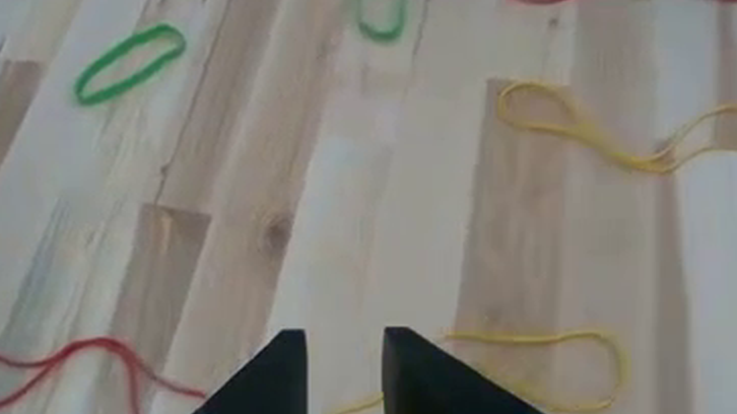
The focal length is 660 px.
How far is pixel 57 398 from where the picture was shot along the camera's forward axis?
0.966 feet

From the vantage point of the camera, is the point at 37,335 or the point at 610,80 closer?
the point at 37,335

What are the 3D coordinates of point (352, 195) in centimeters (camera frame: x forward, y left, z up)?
(35.1, 1.0, 0.5)

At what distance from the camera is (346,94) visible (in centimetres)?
38.4

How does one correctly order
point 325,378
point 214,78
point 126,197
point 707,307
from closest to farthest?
point 325,378
point 707,307
point 126,197
point 214,78

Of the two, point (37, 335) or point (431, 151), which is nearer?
point (37, 335)

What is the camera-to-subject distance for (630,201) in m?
0.352

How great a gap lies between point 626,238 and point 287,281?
0.169 meters

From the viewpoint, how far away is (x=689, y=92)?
386mm

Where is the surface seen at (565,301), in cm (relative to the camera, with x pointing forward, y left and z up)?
(32.5, -9.3, -4.6)

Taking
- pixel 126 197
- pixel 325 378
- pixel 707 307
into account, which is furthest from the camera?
pixel 126 197

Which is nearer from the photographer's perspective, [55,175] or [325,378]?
[325,378]

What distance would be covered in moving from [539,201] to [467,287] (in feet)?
0.202

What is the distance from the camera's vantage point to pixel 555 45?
40.3cm

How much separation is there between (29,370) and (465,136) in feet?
0.843

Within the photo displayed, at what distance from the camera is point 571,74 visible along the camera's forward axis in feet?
1.287

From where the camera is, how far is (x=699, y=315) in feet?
1.058

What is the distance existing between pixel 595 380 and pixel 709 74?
19.5cm

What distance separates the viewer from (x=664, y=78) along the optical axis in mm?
391

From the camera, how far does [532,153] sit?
36.6cm

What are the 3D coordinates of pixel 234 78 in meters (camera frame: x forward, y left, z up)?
(0.390, 0.080, 0.076)

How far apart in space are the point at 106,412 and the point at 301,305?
0.347ft

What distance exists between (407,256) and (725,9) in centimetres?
24.9
